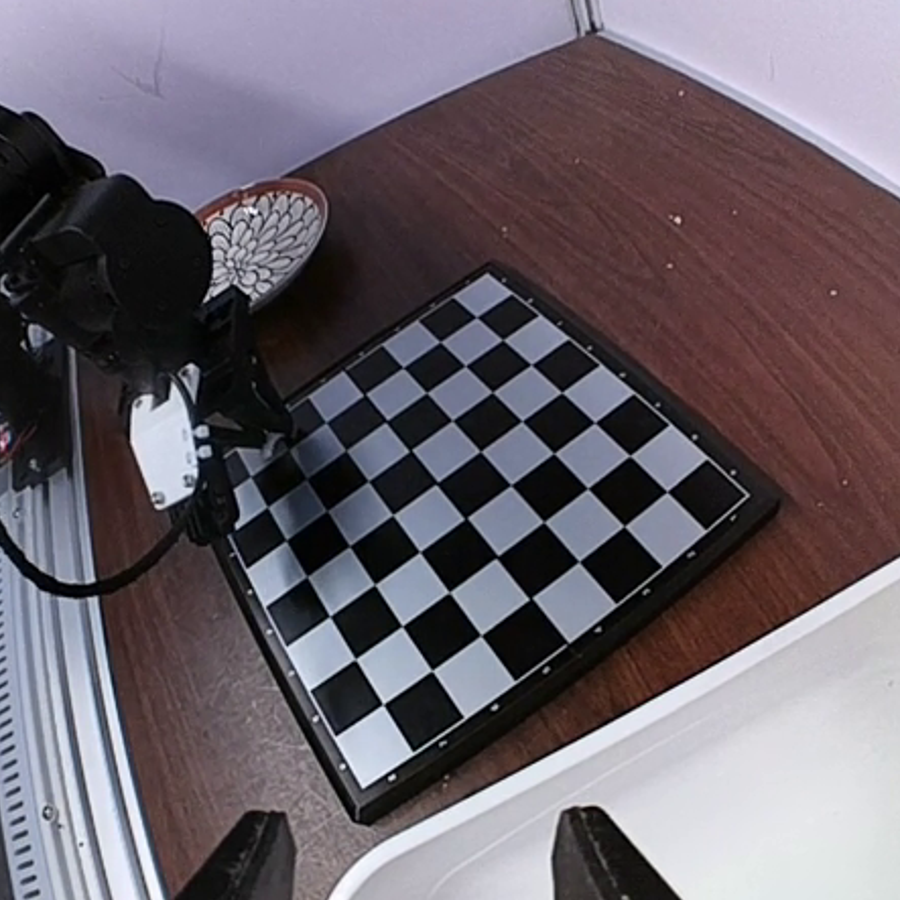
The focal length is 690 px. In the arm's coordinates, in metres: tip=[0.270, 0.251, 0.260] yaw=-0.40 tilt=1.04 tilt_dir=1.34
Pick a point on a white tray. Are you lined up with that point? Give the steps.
White tray: pixel (801, 787)
Where the gripper would land if it went straight down: (569, 873)
Offset right in the picture ≈ 0.117 m
Offset up in the picture ≈ 0.023 m
Picture right, in the arm's axes = (cos(yaw), sin(yaw)) = (cos(-0.40), sin(-0.40)) = (0.921, -0.389)
Picture up, in the arm's axes = (-sin(yaw), cos(yaw)) = (0.389, 0.921)
Move = offset right × picture right + offset up × picture up = 0.117 × (0.921, -0.389) + 0.023 × (0.389, 0.921) = (0.117, -0.024) m
Target = tip + move = (0.270, 0.251) + (0.117, -0.024) = (0.387, 0.227) m
Distance to move = √(0.117² + (-0.024)²) = 0.119 m
Lined up (within 0.02 m)? 0.119 ≥ 0.02, so no
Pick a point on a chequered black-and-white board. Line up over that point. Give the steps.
Chequered black-and-white board: pixel (494, 496)
Where the gripper would land if it went straight down: (569, 873)
Offset right in the picture ≈ -0.021 m
Offset up in the picture ≈ 0.207 m
Picture right, in the arm's axes = (cos(yaw), sin(yaw)) = (cos(-0.40), sin(-0.40)) = (0.921, -0.389)
Picture up, in the arm's axes = (-sin(yaw), cos(yaw)) = (0.389, 0.921)
Move = offset right × picture right + offset up × picture up = -0.021 × (0.921, -0.389) + 0.207 × (0.389, 0.921) = (0.061, 0.199) m
Target = tip + move = (0.270, 0.251) + (0.061, 0.199) = (0.331, 0.450) m
Distance to move = √(0.061² + 0.199²) = 0.208 m
Already lined up (within 0.02 m)? 0.208 ≥ 0.02, so no
